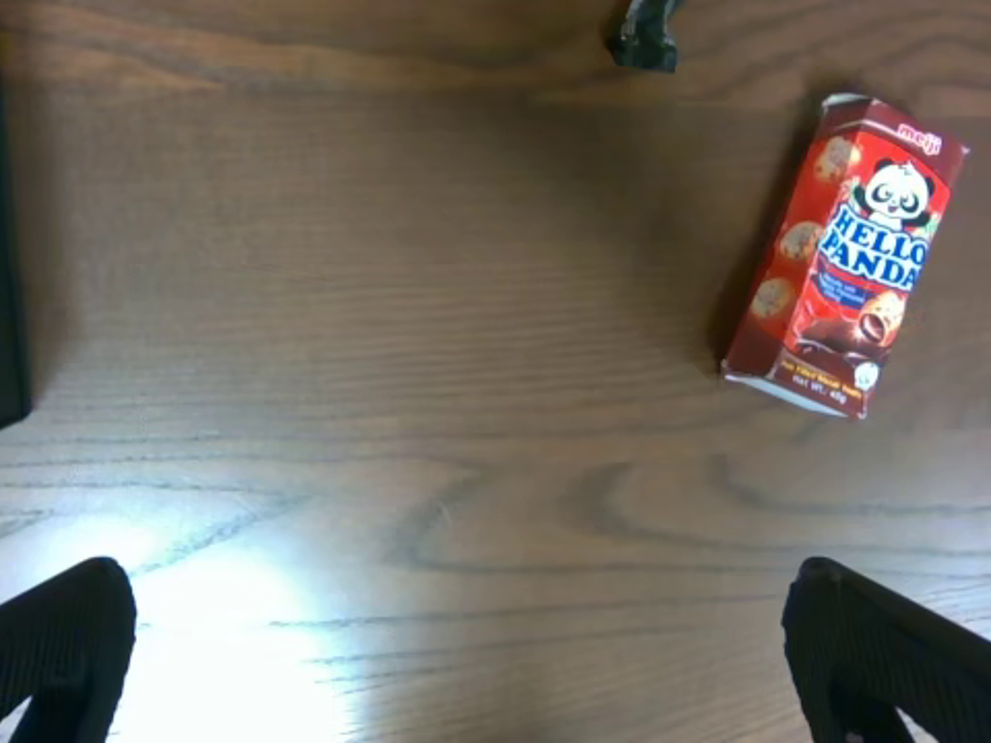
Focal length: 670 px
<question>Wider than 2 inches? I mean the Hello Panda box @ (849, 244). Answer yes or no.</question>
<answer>yes</answer>
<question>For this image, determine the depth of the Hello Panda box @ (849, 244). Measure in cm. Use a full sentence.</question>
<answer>Looking through the camera, the Hello Panda box @ (849, 244) is about 31.6 centimetres away.</answer>
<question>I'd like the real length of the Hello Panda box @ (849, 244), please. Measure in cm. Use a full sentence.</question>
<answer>The longest side of the Hello Panda box @ (849, 244) is approximately 14.4 centimetres.</answer>
